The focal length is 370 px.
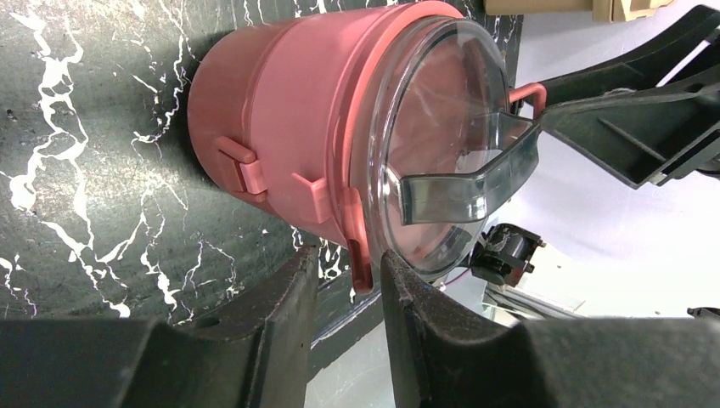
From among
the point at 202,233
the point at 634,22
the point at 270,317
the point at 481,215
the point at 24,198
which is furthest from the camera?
the point at 634,22

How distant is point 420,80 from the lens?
178mm

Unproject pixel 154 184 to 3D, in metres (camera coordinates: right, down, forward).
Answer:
(-0.145, -0.017, 0.266)

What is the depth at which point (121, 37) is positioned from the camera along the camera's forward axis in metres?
0.229

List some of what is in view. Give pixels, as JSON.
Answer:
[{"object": "clear lid", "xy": [433, 110]}]

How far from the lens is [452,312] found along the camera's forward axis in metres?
0.080

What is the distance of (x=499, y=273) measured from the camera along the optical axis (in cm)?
54.4

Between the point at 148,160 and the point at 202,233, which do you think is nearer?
the point at 148,160

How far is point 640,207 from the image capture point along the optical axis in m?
0.667

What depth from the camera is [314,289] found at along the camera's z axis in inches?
5.35

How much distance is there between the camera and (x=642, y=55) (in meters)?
0.250

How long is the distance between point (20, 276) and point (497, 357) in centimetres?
28.6

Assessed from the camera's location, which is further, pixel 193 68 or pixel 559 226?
pixel 559 226

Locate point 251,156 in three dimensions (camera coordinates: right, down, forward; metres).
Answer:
(-0.055, -0.027, 0.197)

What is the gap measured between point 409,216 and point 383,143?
1.60 inches

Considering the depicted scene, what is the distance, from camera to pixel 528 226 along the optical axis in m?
0.835

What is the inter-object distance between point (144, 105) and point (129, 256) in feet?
0.355

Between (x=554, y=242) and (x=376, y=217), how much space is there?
779mm
